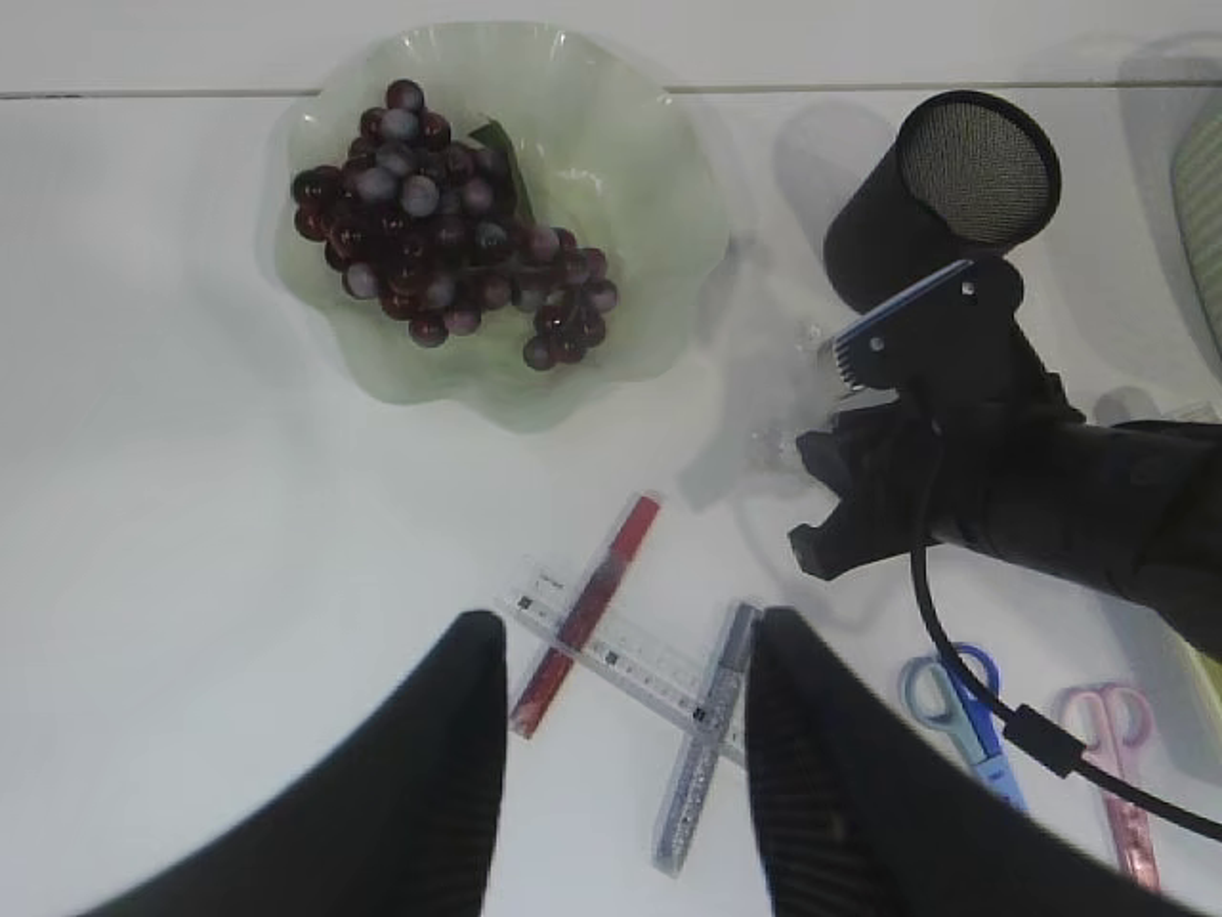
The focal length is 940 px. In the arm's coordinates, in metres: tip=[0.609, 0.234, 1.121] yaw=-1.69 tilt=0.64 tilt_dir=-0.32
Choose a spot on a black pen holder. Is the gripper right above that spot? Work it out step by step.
Black pen holder: pixel (936, 193)
Going straight down, the gripper lands at: (510, 676)
Gap right in the picture ≈ 0.207 m
Gap up in the picture ≈ 0.243 m
Picture right, in the arm's axes = (cos(yaw), sin(yaw)) = (cos(-1.69), sin(-1.69)) = (-0.119, -0.993)
Picture up, in the arm's axes = (-sin(yaw), cos(yaw)) = (0.993, -0.119)
Move = gap right × picture right + gap up × picture up = 0.207 × (-0.119, -0.993) + 0.243 × (0.993, -0.119) = (0.217, -0.234) m
Goal = tip + move = (0.609, 0.234) + (0.217, -0.234) = (0.826, 0.000) m
Length of the move = √(0.217² + (-0.234)²) = 0.319 m
Lined up (within 0.02 m)? 0.319 ≥ 0.02, so no
